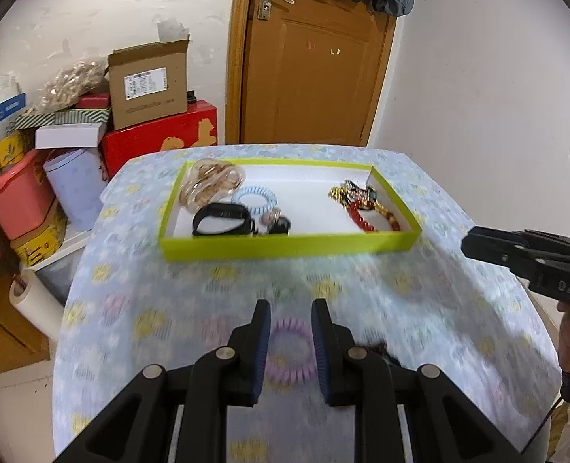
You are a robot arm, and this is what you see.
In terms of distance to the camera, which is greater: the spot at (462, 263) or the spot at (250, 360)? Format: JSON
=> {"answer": "spot at (462, 263)"}
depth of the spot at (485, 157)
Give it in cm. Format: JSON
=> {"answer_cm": 86.0}
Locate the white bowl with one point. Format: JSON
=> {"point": null}
